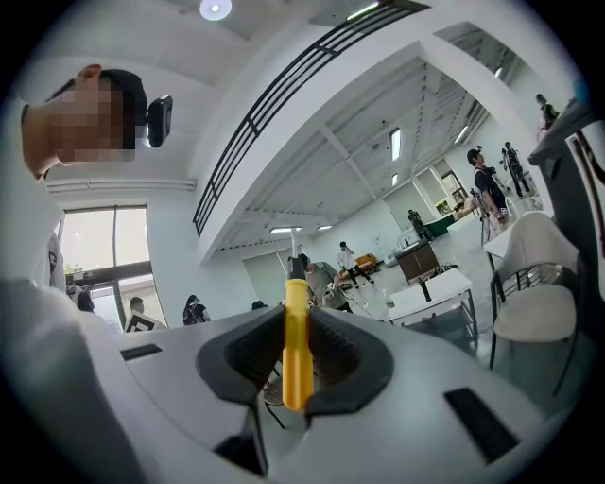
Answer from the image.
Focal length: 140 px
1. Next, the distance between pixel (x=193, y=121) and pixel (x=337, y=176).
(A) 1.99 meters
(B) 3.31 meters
(B) 3.31 meters
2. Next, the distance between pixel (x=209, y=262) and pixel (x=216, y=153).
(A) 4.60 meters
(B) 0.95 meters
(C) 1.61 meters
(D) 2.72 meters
(D) 2.72 meters
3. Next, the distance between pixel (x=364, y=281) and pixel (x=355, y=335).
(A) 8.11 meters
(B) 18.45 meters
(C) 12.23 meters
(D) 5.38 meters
(D) 5.38 meters
